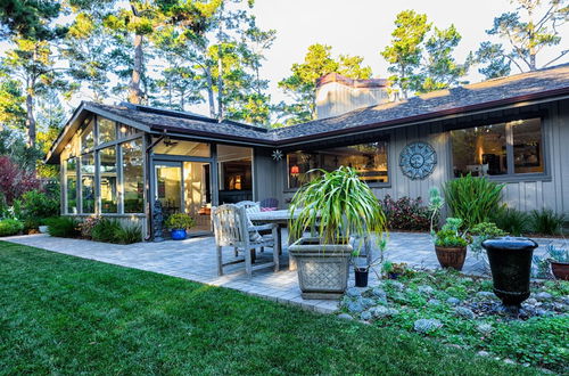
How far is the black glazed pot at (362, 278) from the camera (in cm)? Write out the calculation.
Edges: (361, 267), (361, 287)
True size ≈ 19.4 cm
Size in pixels = 287 - 267 = 20 px
Focal length ≈ 330 px
Depth = focal length * true size / size in pixels = 330 * 19.4 / 20 = 320.1 cm
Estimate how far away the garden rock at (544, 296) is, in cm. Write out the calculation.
Edges: (535, 297), (551, 295)
True size ≈ 14.0 cm
Size in pixels = sqrt((551 - 535)^2 + (297 - 295)^2) = 16 px
Depth = focal length * true size / size in pixels = 330 * 14.0 / 16 = 288.8 cm
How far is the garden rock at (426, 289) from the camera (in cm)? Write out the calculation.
Edges: (417, 287), (433, 291)
True size ≈ 14.9 cm
Size in pixels = sqrt((433 - 417)^2 + (291 - 287)^2) = 16 px
Depth = focal length * true size / size in pixels = 330 * 14.9 / 16 = 307.3 cm
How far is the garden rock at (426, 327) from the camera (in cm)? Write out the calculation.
Edges: (413, 325), (442, 325)
True size ≈ 19.5 cm
Size in pixels = 442 - 413 = 29 px
Depth = focal length * true size / size in pixels = 330 * 19.5 / 29 = 221.9 cm
